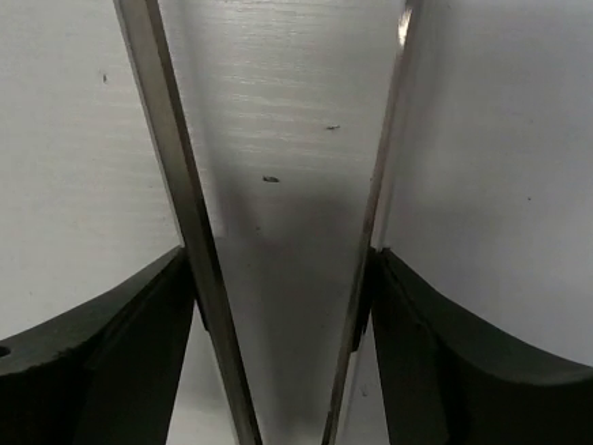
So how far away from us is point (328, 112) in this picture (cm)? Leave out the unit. 13.6
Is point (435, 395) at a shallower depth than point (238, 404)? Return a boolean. True
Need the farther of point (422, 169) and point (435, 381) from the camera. point (422, 169)
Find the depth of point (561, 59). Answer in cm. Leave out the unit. 12.4
